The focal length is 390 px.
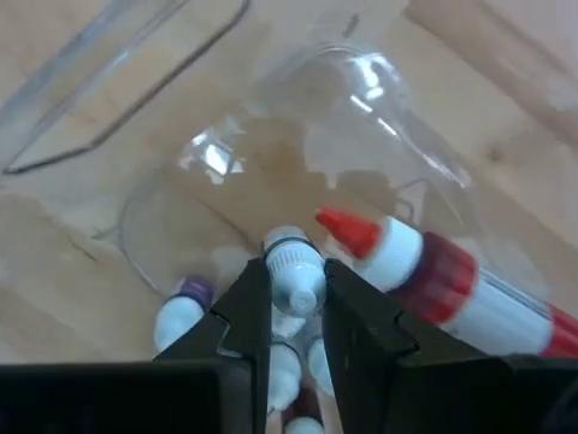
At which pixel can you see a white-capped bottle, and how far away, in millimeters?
[295, 271], 95 millimeters

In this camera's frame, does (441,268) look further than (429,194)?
No

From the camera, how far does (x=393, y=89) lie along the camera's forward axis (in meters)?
0.173

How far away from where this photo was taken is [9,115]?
0.164 meters

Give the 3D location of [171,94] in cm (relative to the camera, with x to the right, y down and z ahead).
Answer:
(-5.1, -5.3, 16.7)

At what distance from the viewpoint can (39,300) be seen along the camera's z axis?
0.586 feet

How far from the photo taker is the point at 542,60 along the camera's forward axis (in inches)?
6.87

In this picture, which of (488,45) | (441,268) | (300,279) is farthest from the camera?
(488,45)

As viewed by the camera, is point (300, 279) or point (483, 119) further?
point (483, 119)

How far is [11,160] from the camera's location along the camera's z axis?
0.548 feet

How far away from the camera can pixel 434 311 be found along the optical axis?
154 mm

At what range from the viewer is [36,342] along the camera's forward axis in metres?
0.182

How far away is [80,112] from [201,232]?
0.245 feet

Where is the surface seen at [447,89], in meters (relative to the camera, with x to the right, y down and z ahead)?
(0.069, -0.055, 0.174)

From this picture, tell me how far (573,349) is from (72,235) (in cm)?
21.6

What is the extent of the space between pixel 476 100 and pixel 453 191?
4.0cm

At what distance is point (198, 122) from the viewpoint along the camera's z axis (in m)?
0.170

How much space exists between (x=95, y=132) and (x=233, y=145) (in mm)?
61
